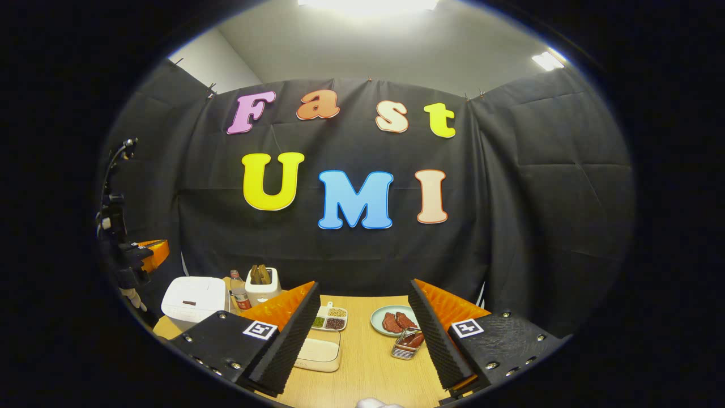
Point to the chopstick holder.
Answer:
(406,351)

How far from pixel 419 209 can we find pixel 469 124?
0.79 metres

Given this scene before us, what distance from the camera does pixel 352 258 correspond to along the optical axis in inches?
32.24

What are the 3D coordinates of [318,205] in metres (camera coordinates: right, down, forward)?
(-0.204, -0.011, 0.801)

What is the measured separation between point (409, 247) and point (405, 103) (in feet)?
3.01

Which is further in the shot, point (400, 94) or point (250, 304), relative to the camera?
point (400, 94)

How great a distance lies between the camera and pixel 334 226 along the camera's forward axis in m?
0.81

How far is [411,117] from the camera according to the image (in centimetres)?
88.1

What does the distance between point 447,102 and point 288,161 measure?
3.588ft

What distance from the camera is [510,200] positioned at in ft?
2.33

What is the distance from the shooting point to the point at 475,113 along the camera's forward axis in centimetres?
92.7

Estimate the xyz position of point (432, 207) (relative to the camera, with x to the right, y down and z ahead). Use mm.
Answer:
(348, -6, 874)

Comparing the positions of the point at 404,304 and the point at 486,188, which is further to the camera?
the point at 486,188

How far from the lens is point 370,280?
2.715ft

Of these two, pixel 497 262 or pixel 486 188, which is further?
pixel 486 188

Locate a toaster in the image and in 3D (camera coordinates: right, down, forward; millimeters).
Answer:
[264,289], at (-332, 309, 483)

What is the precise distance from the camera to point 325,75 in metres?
0.91

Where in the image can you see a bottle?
(239, 291)

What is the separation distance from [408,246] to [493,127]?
0.98 meters

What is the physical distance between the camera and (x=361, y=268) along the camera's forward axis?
824mm

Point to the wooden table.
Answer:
[368,368]
